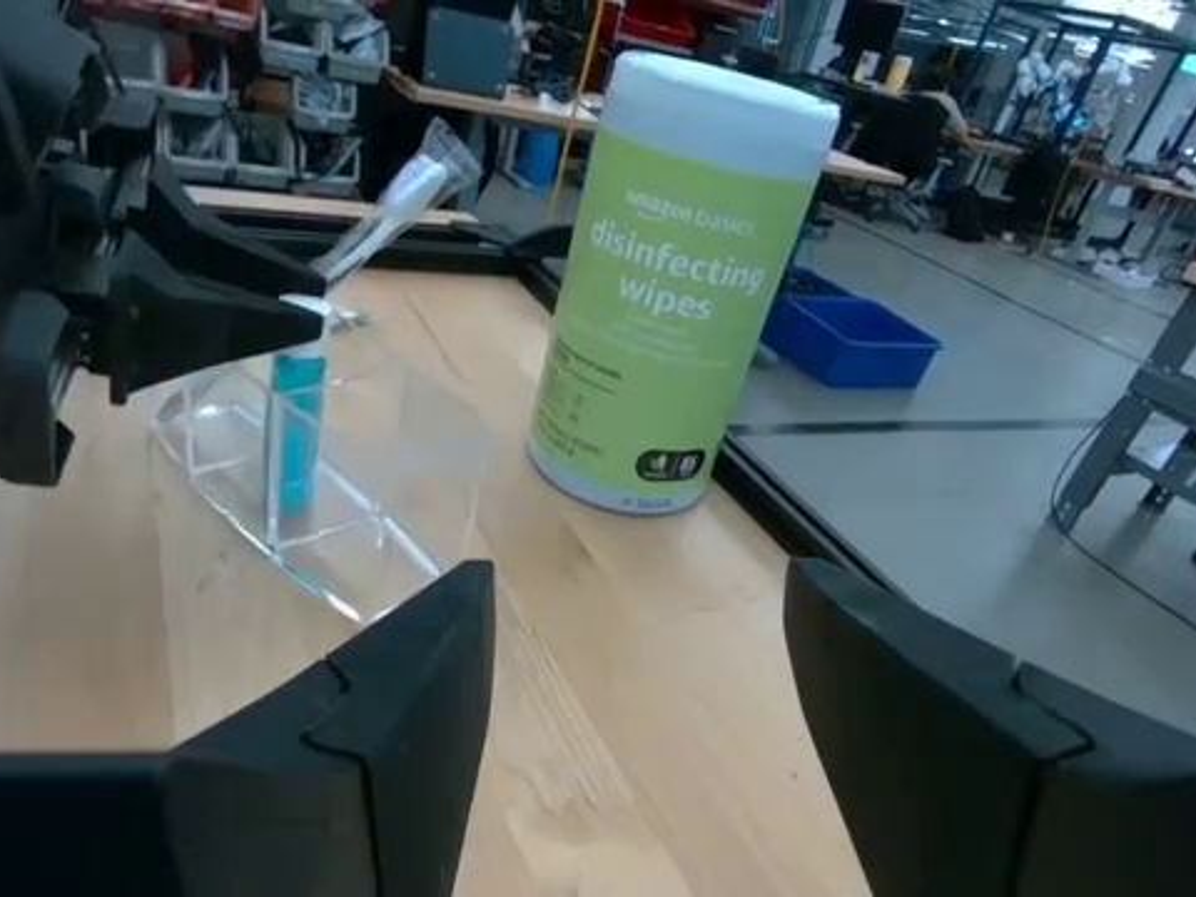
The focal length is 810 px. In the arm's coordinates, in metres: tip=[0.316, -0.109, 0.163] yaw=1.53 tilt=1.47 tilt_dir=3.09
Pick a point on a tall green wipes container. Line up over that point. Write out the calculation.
Tall green wipes container: at (711, 148)
Going straight down, the gripper lands: below the picture
Gap right in the picture ≈ 0.042 m
Gap up in the picture ≈ 0.264 m
Picture right, in the arm's axes = (cos(yaw), sin(yaw)) = (cos(1.53), sin(1.53)) = (0.041, 0.999)
Picture up, in the arm's axes = (-sin(yaw), cos(yaw)) = (-0.999, 0.041)
Move = gap right * picture right + gap up * picture up = 0.042 * (0.041, 0.999) + 0.264 * (-0.999, 0.041) = (-0.262, 0.053) m
Goal = tip + move = (0.316, -0.109) + (-0.262, 0.053) = (0.054, -0.056) m
Distance to move = sqrt((-0.262)^2 + 0.053^2) = 0.267 m
Lined up before moving (within 0.02 m)? 0.267 >= 0.02, so no
